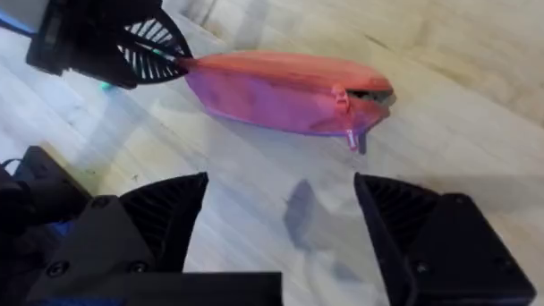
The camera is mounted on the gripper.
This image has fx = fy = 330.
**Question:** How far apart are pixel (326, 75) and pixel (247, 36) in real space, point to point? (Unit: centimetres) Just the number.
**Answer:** 16.6

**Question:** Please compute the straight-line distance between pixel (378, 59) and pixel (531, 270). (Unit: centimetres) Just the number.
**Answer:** 25.7

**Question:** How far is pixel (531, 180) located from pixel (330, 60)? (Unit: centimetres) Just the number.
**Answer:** 22.5

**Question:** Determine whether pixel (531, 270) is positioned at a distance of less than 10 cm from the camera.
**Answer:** no

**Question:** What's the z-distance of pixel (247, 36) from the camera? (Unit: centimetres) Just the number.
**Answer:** 41.6

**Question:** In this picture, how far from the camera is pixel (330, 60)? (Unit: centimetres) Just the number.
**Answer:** 33.2

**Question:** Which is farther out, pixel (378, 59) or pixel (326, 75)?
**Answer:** pixel (378, 59)

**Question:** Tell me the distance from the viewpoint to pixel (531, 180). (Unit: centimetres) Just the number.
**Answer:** 30.9

